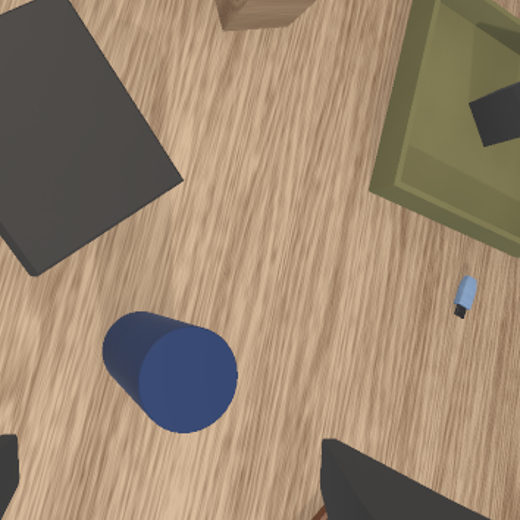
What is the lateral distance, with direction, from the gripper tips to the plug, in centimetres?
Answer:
right by 17.4
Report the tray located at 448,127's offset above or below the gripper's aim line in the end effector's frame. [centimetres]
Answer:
up by 10.3
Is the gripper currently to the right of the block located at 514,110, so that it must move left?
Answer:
no
